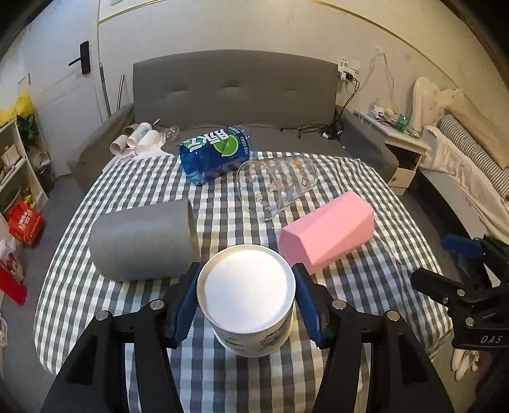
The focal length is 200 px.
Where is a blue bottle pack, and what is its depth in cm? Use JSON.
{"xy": [216, 152], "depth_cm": 25.5}
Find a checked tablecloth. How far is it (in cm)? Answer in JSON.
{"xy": [239, 208], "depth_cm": 25.2}
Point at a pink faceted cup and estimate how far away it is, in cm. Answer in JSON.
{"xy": [327, 235], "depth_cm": 16.3}
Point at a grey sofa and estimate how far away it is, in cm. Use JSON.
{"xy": [235, 95], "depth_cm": 86.4}
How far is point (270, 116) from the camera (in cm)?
93.7
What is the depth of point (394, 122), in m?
0.848
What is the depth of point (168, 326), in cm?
6.5
